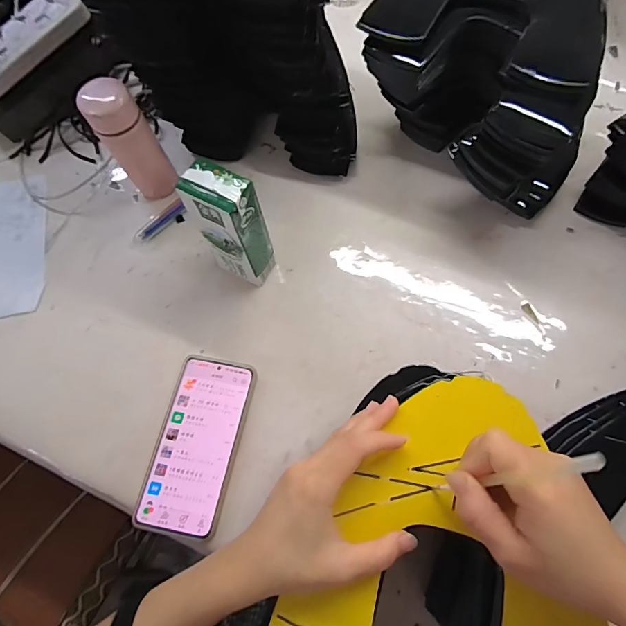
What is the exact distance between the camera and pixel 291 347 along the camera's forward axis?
41.9cm

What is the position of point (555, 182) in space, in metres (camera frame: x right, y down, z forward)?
(0.271, -0.145, 0.433)

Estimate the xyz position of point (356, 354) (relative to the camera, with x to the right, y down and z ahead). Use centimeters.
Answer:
(4.7, 4.4, 41.2)

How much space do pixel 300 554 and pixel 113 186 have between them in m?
0.47

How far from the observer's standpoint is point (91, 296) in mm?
463

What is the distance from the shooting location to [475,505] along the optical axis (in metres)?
0.21

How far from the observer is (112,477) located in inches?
15.21

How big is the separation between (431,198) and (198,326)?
1.001 ft

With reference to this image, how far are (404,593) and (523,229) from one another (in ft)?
1.29

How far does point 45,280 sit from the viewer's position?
477mm

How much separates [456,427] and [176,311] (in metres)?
0.32

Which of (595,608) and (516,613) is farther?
(516,613)

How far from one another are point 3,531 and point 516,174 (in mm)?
806

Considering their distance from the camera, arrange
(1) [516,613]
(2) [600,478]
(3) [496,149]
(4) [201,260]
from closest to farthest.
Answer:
(1) [516,613], (2) [600,478], (3) [496,149], (4) [201,260]

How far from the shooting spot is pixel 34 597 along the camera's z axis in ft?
1.82

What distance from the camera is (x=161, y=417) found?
1.306 feet

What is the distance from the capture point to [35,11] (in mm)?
511

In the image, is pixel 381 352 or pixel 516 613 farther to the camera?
pixel 381 352

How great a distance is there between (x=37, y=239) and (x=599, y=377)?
2.105 feet

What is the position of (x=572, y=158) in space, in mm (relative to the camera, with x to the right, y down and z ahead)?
(281, -167, 420)

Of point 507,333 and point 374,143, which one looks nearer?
point 507,333

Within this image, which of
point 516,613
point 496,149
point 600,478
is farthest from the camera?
point 496,149

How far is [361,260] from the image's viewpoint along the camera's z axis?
44.8cm
